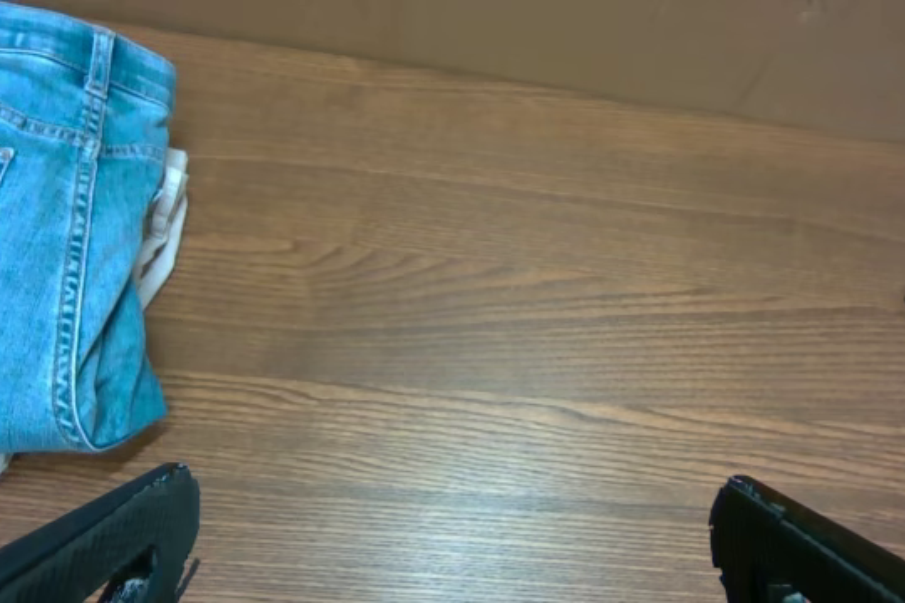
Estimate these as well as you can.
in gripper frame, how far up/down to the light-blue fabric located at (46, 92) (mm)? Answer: 41 up
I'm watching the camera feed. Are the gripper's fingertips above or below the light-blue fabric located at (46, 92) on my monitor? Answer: below
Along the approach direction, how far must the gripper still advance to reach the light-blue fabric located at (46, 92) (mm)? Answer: 296
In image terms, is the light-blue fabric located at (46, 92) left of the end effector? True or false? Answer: true
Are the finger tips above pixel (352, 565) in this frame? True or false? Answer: true
